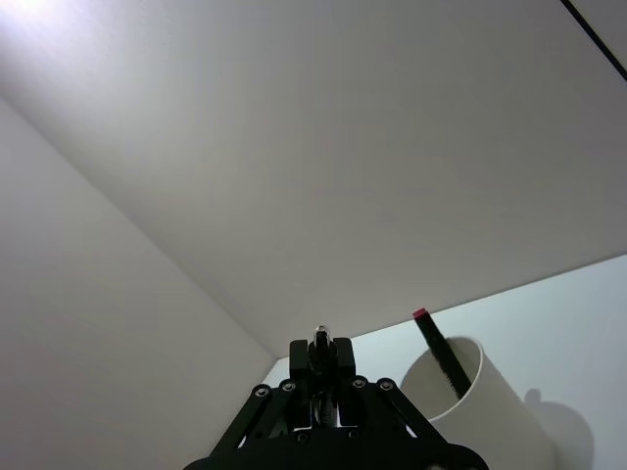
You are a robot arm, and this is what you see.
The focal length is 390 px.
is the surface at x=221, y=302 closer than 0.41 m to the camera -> No.
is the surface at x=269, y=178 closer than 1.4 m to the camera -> Yes.
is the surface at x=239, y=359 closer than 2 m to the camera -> Yes.
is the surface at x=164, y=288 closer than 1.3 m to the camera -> Yes.
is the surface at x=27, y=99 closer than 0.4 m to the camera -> No.
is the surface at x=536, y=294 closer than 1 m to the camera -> Yes.
